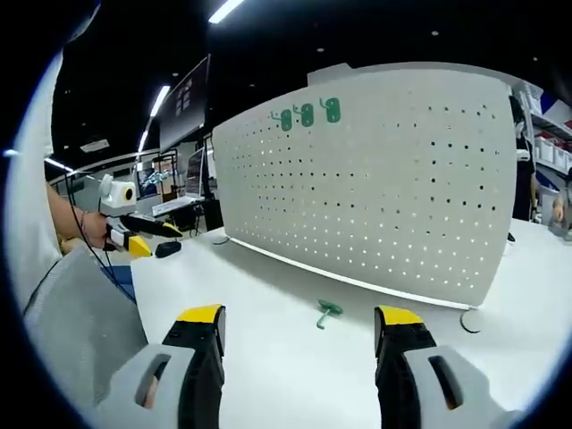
1. What is the distance between the camera and the white table seen at (x=260, y=296)? [centimeters]
Approx. 32.9 cm
2. What is the distance between the camera and the white pegboard mounting plate seen at (x=402, y=171)? [centimeters]
Approx. 23.4 cm
3. What is the distance between the camera and the spot at (x=331, y=193)? [centimeters]
Approx. 32.3 cm
4. What is the distance between the camera and the spot at (x=273, y=357)? [centimeters]
Approx. 19.7 cm
5. What is the distance between the camera and the spot at (x=339, y=215)? [centimeters]
Approx. 32.5 cm
6. What is the distance between the camera and the spot at (x=367, y=138)? [centimeters]
Approx. 25.3 cm
7. Which one is more distant from the lens: the spot at (x=275, y=301) or the spot at (x=427, y=214)?
The spot at (x=275, y=301)
